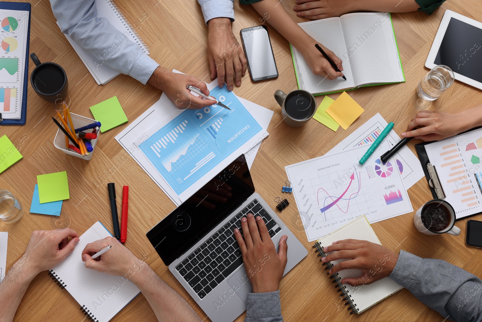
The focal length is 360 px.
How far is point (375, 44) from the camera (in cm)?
88.2
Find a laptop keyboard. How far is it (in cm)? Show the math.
Location: (220, 253)
Edge pixels: (189, 285), (264, 208)
Size in the image = sqrt((264 - 189)^2 + (285 - 208)^2) = 107 px
Actual size: about 23.0 cm
Depth = focal length * actual size / size in the image = 360 * 23.0 / 107 = 77.4 cm
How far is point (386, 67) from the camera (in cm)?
87.7
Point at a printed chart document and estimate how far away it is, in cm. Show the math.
Location: (168, 115)
Edge pixels: (122, 145), (270, 119)
Size in the image = sqrt((270 - 122)^2 + (145 - 119)^2) = 150 px
Actual size: about 34.3 cm
Depth = focal length * actual size / size in the image = 360 * 34.3 / 150 = 82.3 cm
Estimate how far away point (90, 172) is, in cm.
81.7
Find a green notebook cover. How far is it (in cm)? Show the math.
Location: (360, 86)
Edge pixels: (296, 79), (400, 59)
Size in the image = sqrt((400 - 296)^2 + (79 - 59)^2) = 106 px
Actual size: about 25.5 cm
Depth = focal length * actual size / size in the image = 360 * 25.5 / 106 = 86.6 cm
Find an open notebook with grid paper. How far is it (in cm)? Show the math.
Location: (353, 51)
Edge pixels: (293, 63), (395, 43)
Size in the image = sqrt((395 - 293)^2 + (63 - 43)^2) = 104 px
Actual size: about 25.2 cm
Depth = focal length * actual size / size in the image = 360 * 25.2 / 104 = 87.2 cm
